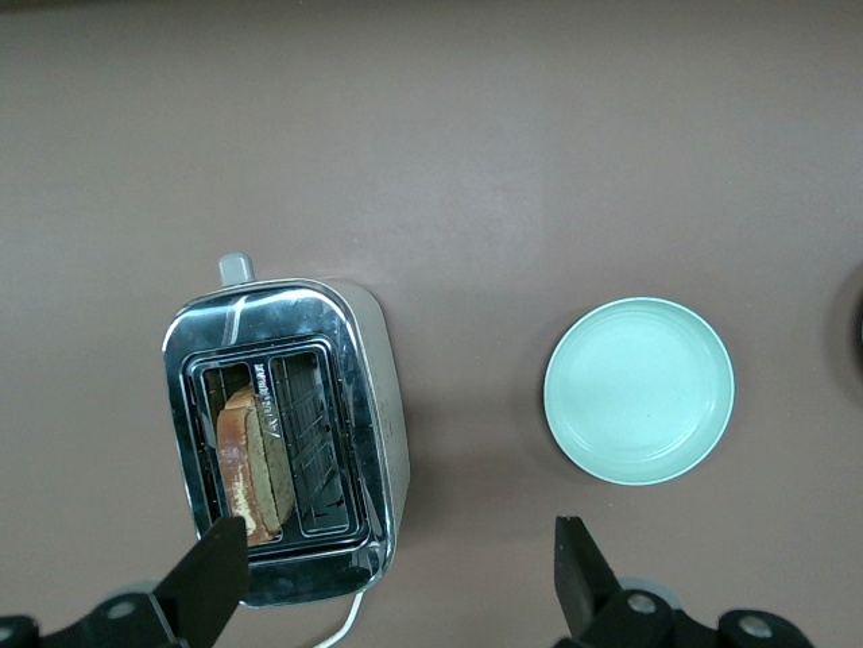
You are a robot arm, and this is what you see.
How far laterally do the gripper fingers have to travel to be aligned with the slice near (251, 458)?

0.116 meters to the left

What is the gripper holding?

Nothing

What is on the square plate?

The plate is round, and it's empty

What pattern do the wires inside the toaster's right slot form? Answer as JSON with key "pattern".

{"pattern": "grid"}

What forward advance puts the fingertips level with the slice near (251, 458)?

Roughly 0.189 meters

